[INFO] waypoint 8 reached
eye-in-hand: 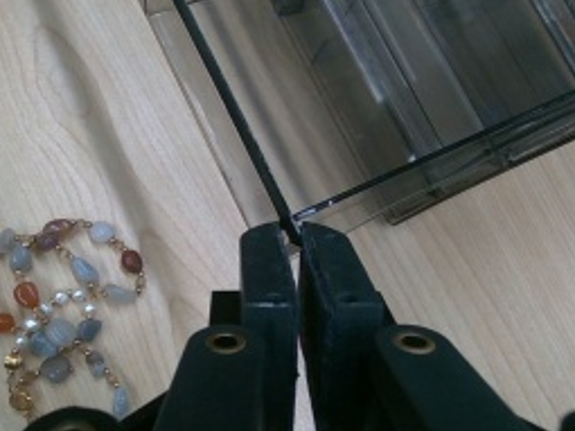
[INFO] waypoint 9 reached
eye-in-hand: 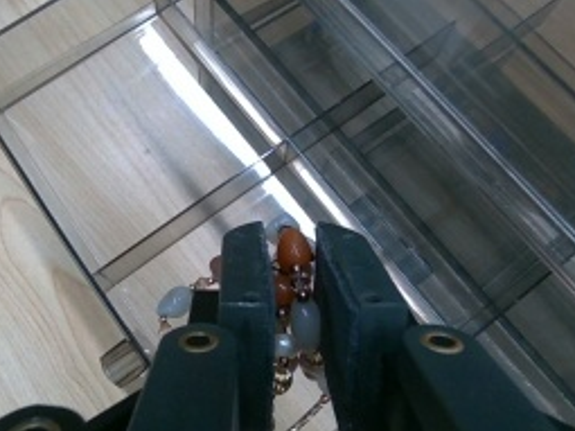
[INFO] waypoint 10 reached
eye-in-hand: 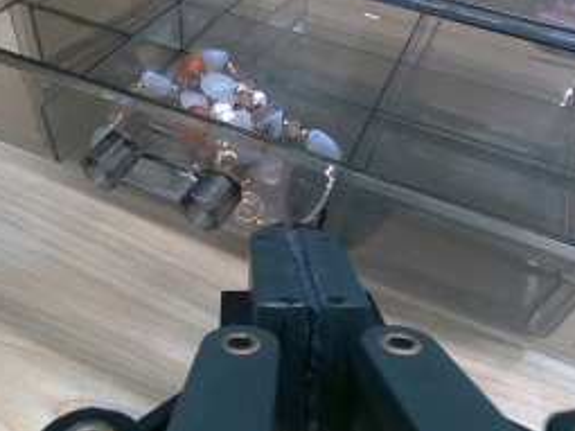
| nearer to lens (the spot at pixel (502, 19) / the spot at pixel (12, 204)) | the spot at pixel (502, 19) |
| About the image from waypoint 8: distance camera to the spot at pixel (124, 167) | 0.193m |
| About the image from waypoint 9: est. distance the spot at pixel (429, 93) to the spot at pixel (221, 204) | 0.119m |
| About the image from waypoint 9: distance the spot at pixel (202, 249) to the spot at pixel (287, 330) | 0.127m |
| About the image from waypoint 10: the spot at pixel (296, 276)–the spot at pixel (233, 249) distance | 0.119m |
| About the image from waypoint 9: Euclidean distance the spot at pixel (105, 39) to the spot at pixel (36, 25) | 0.037m |
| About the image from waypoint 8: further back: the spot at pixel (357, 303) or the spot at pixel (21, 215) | the spot at pixel (21, 215) |
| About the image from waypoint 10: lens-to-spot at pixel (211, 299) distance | 0.183m |
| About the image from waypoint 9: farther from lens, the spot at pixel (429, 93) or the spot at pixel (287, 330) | the spot at pixel (429, 93) |
